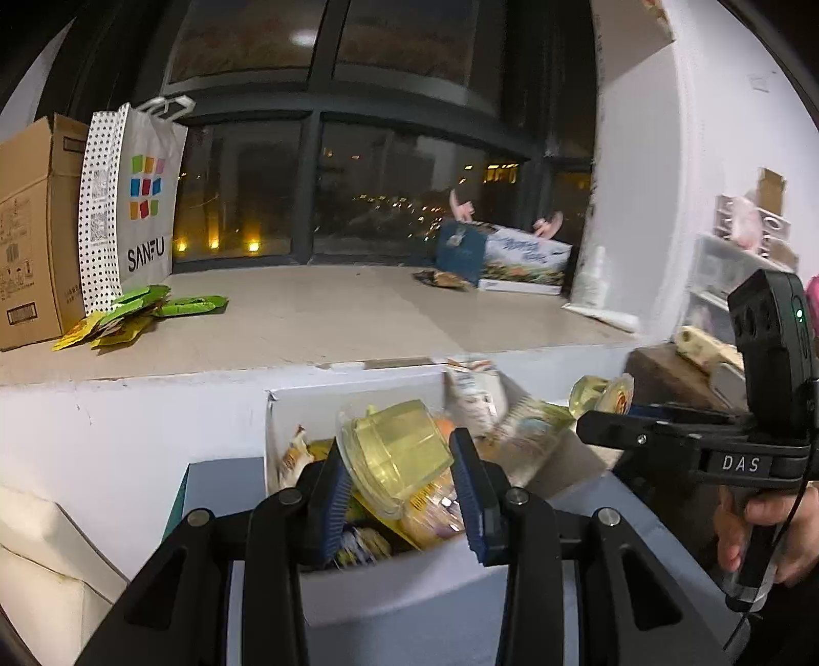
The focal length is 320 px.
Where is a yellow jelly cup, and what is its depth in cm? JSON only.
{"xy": [397, 451], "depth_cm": 10.2}
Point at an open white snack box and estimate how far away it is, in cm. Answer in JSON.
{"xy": [277, 410], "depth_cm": 30.9}
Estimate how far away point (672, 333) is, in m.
0.595
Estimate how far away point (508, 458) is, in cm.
29.1
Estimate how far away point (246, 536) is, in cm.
6.5
